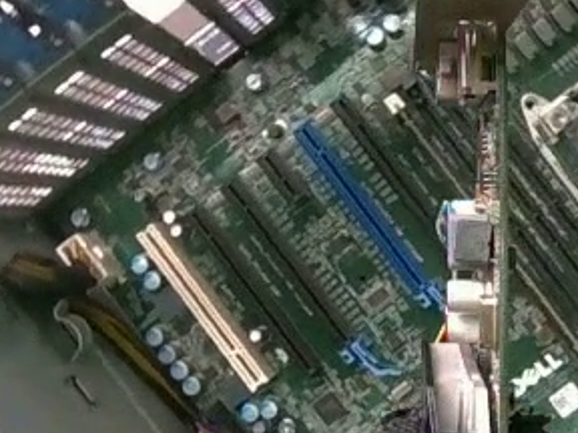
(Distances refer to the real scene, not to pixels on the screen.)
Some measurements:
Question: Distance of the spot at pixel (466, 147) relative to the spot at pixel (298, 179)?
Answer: About 8cm.

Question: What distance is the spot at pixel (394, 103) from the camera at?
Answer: Roughly 33cm.

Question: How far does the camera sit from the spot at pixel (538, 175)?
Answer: I'd say 34cm.

